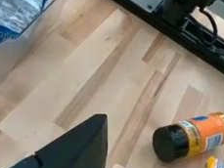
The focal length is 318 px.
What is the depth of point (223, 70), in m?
0.58
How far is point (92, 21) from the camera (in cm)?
51.9
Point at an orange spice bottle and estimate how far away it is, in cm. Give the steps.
Position in the image: (192, 138)
Opposite edges: (188, 120), (198, 154)
Apparent span = sqrt((198 - 188)^2 + (154 - 120)^2) = 35 px
True span ≈ 4.5 cm
Depth = focal length * true span / apparent span = 318 * 4.5 / 35 = 40.9 cm
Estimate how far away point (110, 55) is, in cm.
48.7
